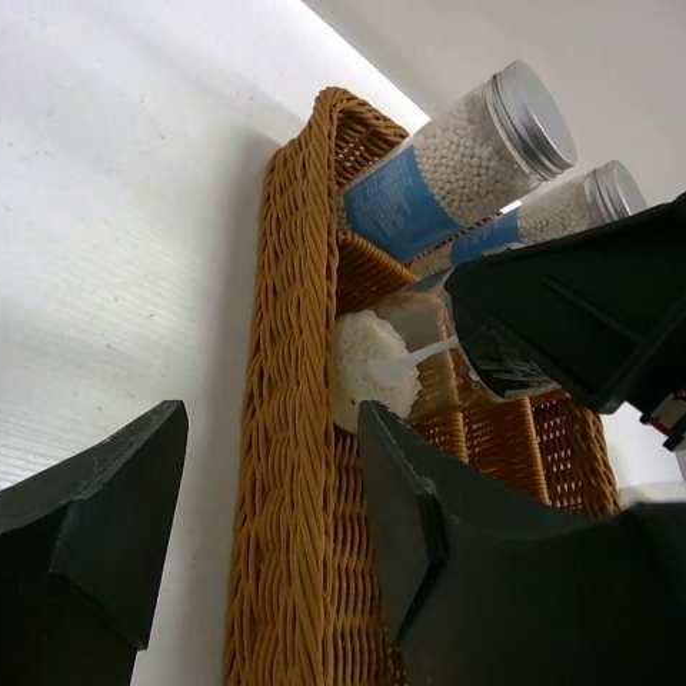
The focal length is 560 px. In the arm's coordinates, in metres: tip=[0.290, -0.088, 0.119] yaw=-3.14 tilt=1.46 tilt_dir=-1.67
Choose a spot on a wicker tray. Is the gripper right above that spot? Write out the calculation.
Wicker tray: at (303, 622)
Spot straight below the gripper: (101, 497)
Offset right in the picture ≈ 0.058 m
Offset up in the picture ≈ -0.044 m
Picture right, in the arm's axes = (cos(yaw), sin(yaw)) = (cos(-3.14), sin(-3.14)) = (-1.000, -0.002)
Picture up, in the arm's axes = (-sin(yaw), cos(yaw)) = (0.002, -1.000)
Move = offset right × picture right + offset up × picture up = 0.058 × (-1.000, -0.002) + (-0.044) × (0.002, -1.000) = (-0.058, 0.044) m
Target = tip + move = (0.290, -0.088) + (-0.058, 0.044) = (0.232, -0.044) m
Length of the move = √((-0.058)² + 0.044²) = 0.073 m
Lined up (within 0.02 m)? 0.073 ≥ 0.02, so no
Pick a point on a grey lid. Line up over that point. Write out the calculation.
Grey lid: at (529, 117)
Spot straight below the gripper: (101, 497)
Offset right in the picture ≈ 0.099 m
Offset up in the picture ≈ 0.155 m
Picture right, in the arm's axes = (cos(yaw), sin(yaw)) = (cos(-3.14), sin(-3.14)) = (-1.000, -0.002)
Picture up, in the arm's axes = (-sin(yaw), cos(yaw)) = (0.002, -1.000)
Move = offset right × picture right + offset up × picture up = 0.099 × (-1.000, -0.002) + 0.155 × (0.002, -1.000) = (-0.099, -0.155) m
Target = tip + move = (0.290, -0.088) + (-0.099, -0.155) = (0.191, -0.243) m
Length of the move = √((-0.099)² + (-0.155)²) = 0.184 m
Lined up already (within 0.02 m)? 0.184 ≥ 0.02, so no
